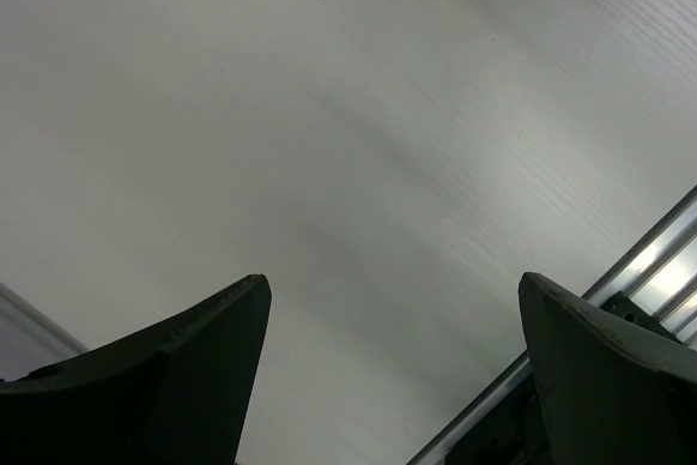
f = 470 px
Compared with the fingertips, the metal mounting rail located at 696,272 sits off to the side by 21.2 cm to the right.
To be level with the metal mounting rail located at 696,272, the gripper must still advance 10.3 cm.
